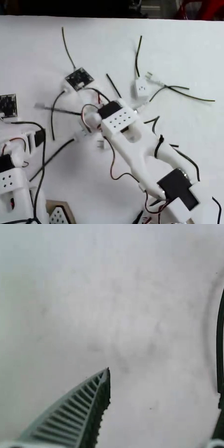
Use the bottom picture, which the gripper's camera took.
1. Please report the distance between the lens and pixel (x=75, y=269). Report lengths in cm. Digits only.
17.1
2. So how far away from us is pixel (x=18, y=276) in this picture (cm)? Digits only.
17.7
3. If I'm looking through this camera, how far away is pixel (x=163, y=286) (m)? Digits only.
0.161
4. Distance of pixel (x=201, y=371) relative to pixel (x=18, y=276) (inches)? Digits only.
6.0
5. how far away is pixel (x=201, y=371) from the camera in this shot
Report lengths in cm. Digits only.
14.9
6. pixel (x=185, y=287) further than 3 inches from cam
Yes.
